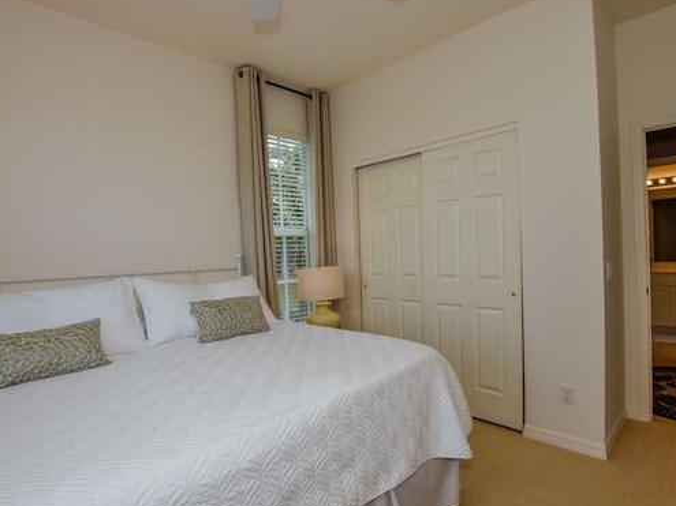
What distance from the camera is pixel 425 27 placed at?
2747 mm

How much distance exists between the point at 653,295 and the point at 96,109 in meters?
6.55

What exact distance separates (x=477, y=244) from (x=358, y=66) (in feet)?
5.80

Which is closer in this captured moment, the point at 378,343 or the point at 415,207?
the point at 378,343

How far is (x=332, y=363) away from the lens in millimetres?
1717

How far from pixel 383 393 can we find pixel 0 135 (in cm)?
243

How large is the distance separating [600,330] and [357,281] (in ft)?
6.32

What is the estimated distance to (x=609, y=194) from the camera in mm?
2435

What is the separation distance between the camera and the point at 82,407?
1.32m

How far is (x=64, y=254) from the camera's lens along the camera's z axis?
92.8 inches

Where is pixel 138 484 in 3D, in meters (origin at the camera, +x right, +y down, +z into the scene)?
(-0.47, 0.54, 0.91)

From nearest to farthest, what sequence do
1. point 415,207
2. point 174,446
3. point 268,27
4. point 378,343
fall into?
point 174,446 → point 378,343 → point 268,27 → point 415,207

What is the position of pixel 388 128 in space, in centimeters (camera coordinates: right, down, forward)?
(42, -104, 330)

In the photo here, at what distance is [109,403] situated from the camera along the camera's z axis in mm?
1346

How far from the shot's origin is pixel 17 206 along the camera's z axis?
2.21m

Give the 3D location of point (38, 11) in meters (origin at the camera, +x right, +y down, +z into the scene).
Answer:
(-1.74, -1.41, 2.33)

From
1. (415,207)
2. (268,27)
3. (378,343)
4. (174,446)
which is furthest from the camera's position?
(415,207)

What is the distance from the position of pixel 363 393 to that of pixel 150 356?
3.68ft

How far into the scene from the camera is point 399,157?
3.27m

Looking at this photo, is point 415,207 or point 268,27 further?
point 415,207

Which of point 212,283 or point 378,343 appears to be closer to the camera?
point 378,343

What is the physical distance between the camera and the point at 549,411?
2461 millimetres

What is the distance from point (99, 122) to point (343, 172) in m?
1.95
